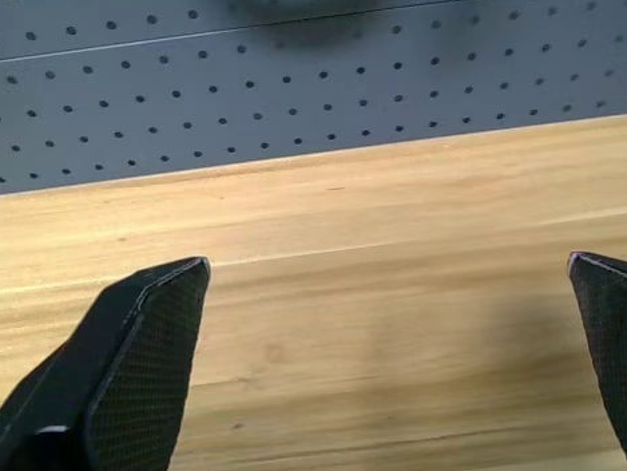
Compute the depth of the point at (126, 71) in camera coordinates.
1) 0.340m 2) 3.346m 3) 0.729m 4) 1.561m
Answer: 1) 0.340m
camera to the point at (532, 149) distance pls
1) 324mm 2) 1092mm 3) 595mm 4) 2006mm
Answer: 1) 324mm
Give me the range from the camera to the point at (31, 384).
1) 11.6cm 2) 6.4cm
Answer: 2) 6.4cm
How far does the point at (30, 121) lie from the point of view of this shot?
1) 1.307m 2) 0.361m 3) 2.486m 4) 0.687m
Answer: 2) 0.361m
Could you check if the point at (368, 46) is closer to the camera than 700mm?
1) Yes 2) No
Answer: 1) Yes
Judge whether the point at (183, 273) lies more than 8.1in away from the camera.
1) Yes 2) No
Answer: 2) No
